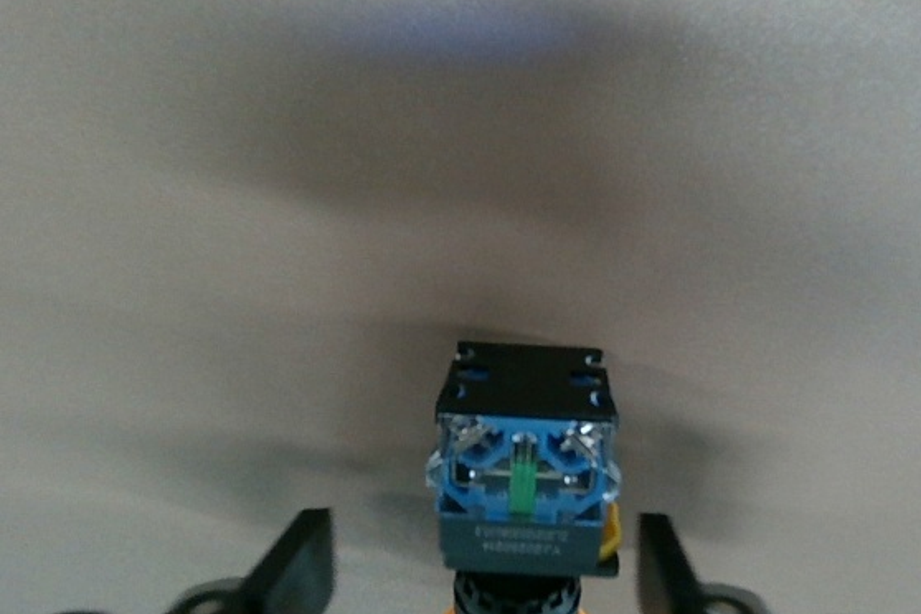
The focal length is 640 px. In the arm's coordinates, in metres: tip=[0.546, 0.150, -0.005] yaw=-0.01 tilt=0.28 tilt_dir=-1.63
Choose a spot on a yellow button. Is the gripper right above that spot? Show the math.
Yellow button: pixel (525, 484)
Where the gripper would land: (490, 537)
Error right in the picture ≈ 0.011 m
Error up in the picture ≈ 0.039 m
Picture right, in the arm's axes = (cos(yaw), sin(yaw)) = (cos(-0.01), sin(-0.01)) = (1.000, -0.010)
Picture up, in the arm's axes = (-sin(yaw), cos(yaw)) = (0.010, 1.000)
Move = error right * picture right + error up * picture up = 0.011 * (1.000, -0.010) + 0.039 * (0.010, 1.000) = (0.011, 0.039) m
New position = tip + move = (0.546, 0.150) + (0.011, 0.039) = (0.557, 0.189) m
Distance to move = sqrt(0.011^2 + 0.039^2) = 0.041 m
Lined up (within 0.02 m)? 0.041 >= 0.02, so no
